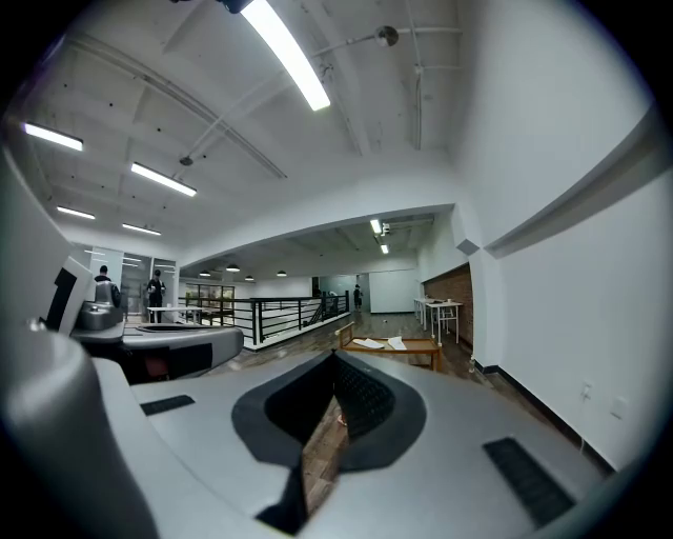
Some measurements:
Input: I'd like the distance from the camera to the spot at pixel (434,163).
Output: In camera coordinates, the spot at pixel (434,163) has a depth of 1.78 m.
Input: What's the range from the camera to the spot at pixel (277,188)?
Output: The depth of the spot at pixel (277,188) is 2.85 m.
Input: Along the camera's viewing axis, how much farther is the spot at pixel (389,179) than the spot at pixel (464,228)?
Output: Subtracting the depth of the spot at pixel (464,228) from that of the spot at pixel (389,179) gives 0.49 m.
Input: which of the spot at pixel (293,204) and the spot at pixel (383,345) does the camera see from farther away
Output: Comparing the spot at pixel (383,345) and the spot at pixel (293,204), the more distant object is the spot at pixel (293,204).
